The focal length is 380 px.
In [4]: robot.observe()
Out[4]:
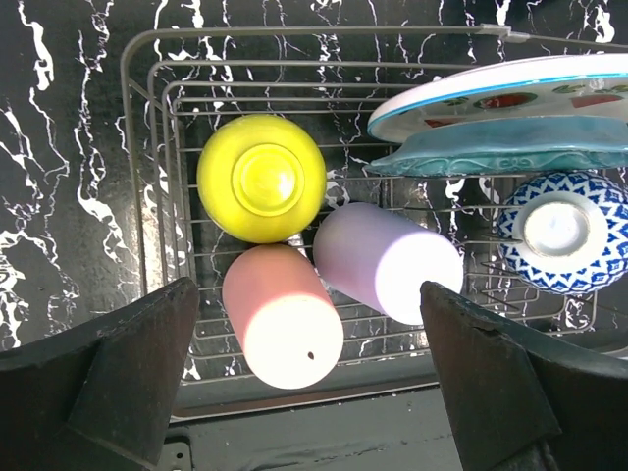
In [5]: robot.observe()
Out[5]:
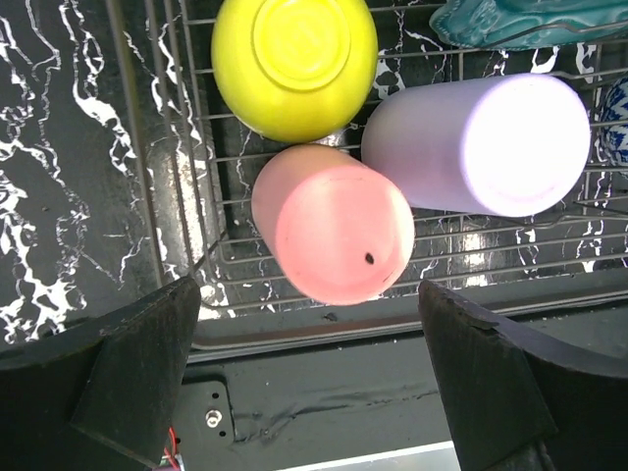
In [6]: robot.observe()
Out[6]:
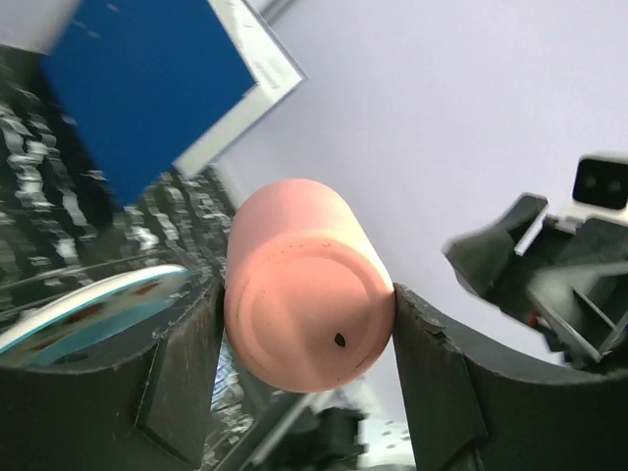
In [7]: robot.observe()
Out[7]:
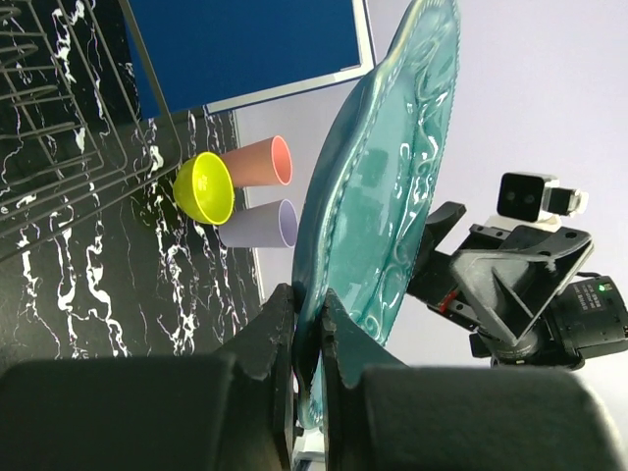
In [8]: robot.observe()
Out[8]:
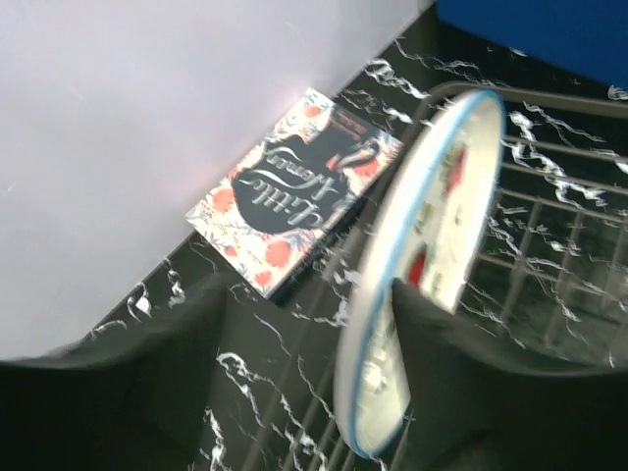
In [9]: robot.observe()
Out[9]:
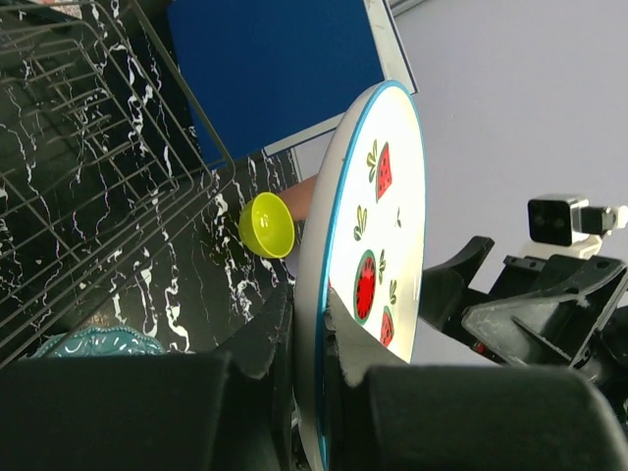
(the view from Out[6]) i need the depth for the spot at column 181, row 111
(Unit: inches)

20.2 inches

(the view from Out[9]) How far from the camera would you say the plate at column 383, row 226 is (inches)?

8.9 inches

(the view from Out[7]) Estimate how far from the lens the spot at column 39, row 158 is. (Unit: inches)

15.3 inches

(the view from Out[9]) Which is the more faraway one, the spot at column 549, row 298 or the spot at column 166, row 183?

the spot at column 166, row 183

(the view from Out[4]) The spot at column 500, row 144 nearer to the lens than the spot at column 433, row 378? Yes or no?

yes

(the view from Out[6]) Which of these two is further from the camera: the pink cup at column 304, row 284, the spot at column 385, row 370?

the spot at column 385, row 370

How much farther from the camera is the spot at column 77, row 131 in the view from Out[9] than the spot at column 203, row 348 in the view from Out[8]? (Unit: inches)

13.1 inches

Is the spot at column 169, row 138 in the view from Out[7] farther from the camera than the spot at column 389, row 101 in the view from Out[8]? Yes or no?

yes

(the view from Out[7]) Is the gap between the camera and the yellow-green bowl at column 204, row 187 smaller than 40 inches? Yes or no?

yes

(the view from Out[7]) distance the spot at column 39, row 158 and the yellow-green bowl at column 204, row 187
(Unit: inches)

9.8 inches

